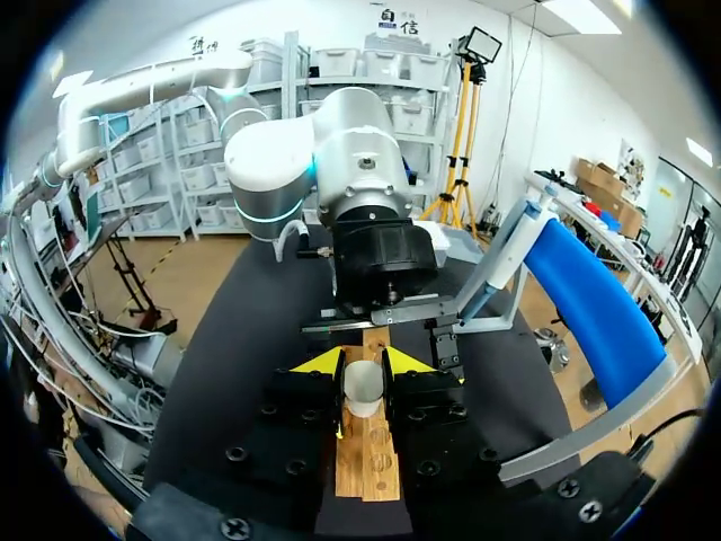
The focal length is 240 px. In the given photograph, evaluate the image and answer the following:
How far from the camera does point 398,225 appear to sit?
13.7cm

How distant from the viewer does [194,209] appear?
79.00 inches

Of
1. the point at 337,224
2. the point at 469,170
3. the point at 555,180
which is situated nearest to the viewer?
the point at 337,224

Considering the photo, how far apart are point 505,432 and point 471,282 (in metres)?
0.254

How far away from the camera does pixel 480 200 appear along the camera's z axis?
2.348m

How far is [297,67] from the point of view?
1271mm

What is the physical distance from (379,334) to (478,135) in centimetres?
239.7

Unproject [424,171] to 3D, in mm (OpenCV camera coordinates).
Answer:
(577, -903, 2169)

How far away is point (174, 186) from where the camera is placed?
1865 millimetres

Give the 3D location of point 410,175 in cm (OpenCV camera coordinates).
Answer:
(35.6, -69.7, 176.1)

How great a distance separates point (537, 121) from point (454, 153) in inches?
59.72

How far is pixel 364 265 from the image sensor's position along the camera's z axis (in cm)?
13.2

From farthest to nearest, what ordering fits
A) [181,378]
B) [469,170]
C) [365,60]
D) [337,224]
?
[469,170] → [365,60] → [181,378] → [337,224]

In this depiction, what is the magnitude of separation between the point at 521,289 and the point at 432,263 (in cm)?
32.1

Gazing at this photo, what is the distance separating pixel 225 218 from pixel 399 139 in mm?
1673

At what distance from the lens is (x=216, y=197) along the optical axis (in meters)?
2.043

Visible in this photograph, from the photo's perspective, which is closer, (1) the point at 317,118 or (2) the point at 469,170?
(1) the point at 317,118

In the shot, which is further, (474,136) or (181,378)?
(474,136)

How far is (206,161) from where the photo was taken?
1948mm

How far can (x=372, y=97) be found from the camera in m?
0.252

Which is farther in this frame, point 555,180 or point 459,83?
point 555,180

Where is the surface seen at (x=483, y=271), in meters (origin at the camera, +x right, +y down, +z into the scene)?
(0.180, 0.011, 0.330)

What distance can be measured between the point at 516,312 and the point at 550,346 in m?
1.152
